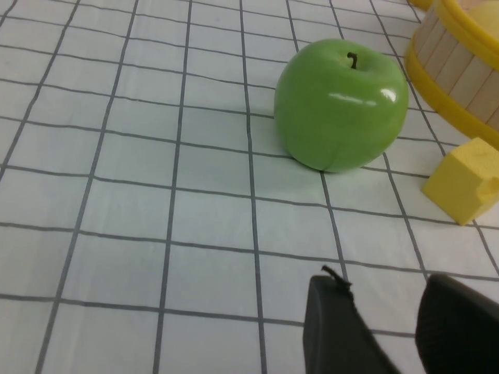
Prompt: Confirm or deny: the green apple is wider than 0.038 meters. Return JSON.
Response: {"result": true}

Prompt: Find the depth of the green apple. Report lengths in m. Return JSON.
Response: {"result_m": 0.262}

